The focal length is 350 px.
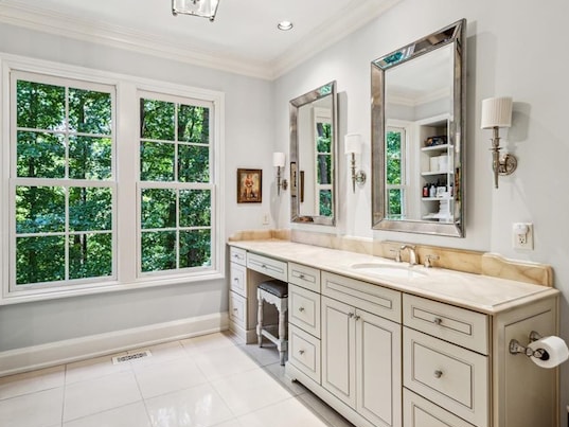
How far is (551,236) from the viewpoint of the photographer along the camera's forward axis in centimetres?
170

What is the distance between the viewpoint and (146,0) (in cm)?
242

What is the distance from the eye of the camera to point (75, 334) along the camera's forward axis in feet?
8.99

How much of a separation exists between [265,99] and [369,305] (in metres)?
2.60

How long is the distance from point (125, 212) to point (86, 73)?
1176mm

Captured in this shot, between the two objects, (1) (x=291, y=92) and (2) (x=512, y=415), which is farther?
(1) (x=291, y=92)

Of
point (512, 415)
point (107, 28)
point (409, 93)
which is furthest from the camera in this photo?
point (107, 28)

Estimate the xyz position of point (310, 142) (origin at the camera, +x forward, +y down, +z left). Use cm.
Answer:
(318, -65, -24)

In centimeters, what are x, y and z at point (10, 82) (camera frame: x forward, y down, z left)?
(247, -99, 207)

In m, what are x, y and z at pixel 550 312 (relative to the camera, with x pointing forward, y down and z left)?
(1.64, 0.44, -1.19)

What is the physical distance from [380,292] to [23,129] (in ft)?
9.24

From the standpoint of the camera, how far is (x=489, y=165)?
1.92 m

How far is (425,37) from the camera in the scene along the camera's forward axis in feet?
7.07

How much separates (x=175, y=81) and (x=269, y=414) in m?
2.83

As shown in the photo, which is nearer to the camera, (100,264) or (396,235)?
(396,235)

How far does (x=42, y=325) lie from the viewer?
8.55 ft

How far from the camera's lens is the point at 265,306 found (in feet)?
10.4

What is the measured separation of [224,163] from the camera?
134 inches

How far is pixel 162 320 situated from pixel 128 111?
1895 millimetres

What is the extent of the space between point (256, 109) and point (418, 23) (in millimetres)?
1800

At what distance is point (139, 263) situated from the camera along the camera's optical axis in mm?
3019

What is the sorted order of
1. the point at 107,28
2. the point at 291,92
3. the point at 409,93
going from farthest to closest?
the point at 291,92
the point at 107,28
the point at 409,93

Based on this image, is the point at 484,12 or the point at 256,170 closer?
the point at 484,12
